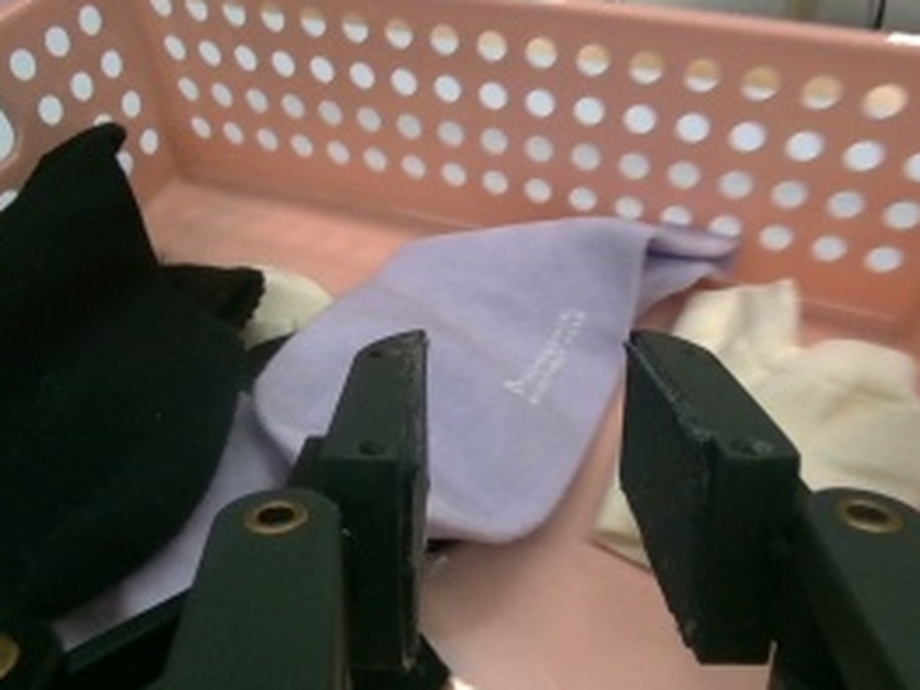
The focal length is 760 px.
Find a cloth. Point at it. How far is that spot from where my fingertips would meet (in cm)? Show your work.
Where the fingertips would meet: pixel (527, 401), depth: about 11.2 cm
Cloth: pixel (526, 295), depth: about 22.1 cm
Ahead = object depth - fingertip depth = 22.1 - 11.2 = 10.9 cm
Right of the fingertips: about 0.8 cm
Down from the fingertips: about -2.4 cm
Straight-line distance = sqrt(ahead^2 + right^2 + down^2) = sqrt(10.9^2 + 0.8^2 + (-2.4)^2) = 11.2 cm
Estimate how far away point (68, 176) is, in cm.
21.7
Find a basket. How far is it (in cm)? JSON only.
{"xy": [358, 110], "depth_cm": 25.1}
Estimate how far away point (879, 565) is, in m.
0.062
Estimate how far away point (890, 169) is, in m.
0.197
